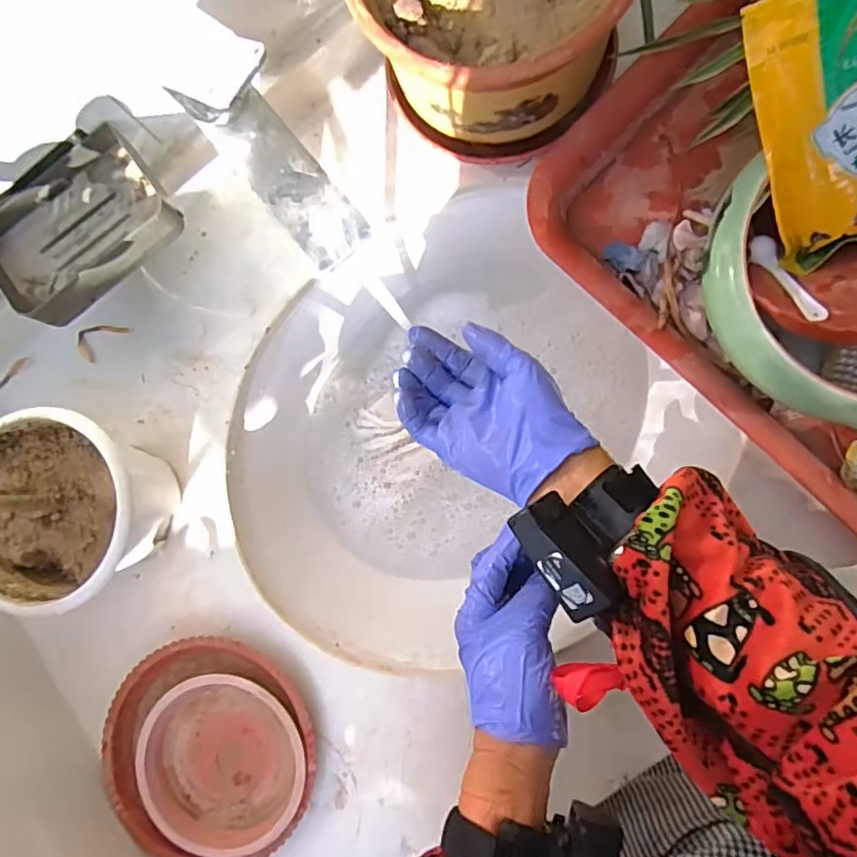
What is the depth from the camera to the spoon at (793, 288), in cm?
37.5
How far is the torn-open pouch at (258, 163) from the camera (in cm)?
37.2
